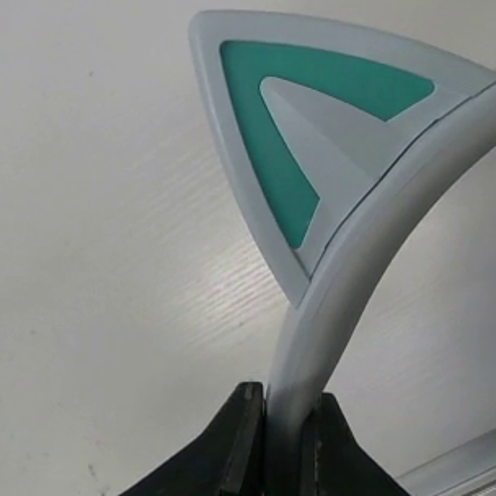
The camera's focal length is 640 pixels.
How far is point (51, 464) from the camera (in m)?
0.39
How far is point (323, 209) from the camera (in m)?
0.11
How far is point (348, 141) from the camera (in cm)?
10.9
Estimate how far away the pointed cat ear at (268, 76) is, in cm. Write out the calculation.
True size ~ 4.1 cm
Endpoints: (199, 15), (381, 177)
Apparent size = sqrt((381 - 199)**2 + (177 - 15)**2) = 244 px
Depth = focal length * true size / apparent size = 640 * 4.1 / 244 = 10.8 cm
